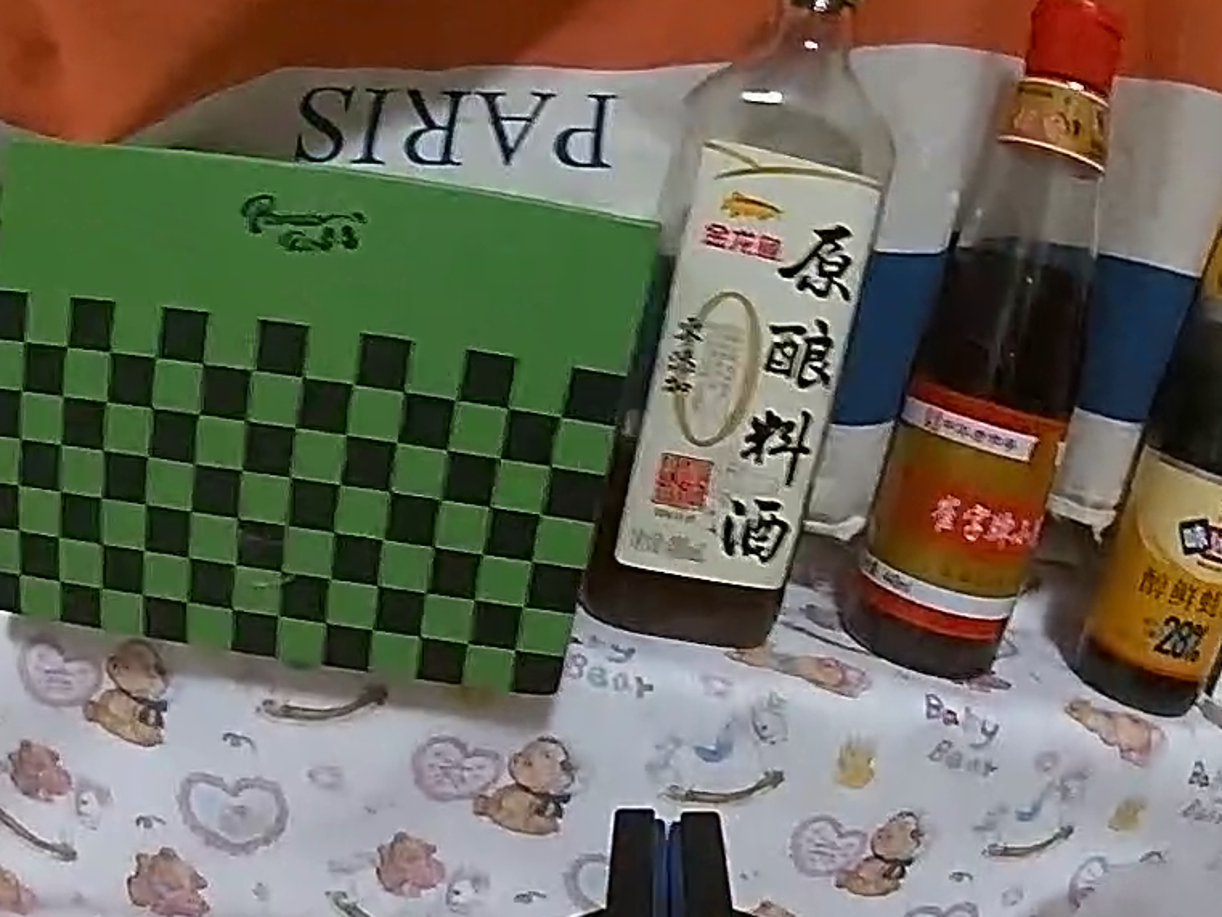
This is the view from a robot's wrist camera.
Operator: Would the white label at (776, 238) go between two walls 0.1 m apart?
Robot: Yes.
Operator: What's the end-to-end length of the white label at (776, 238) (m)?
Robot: 0.138 m.
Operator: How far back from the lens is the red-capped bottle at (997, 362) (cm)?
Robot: 31.9 cm.
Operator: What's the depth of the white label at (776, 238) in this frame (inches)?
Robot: 11.3 in.
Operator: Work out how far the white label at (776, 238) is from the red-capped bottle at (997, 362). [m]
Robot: 0.092 m.
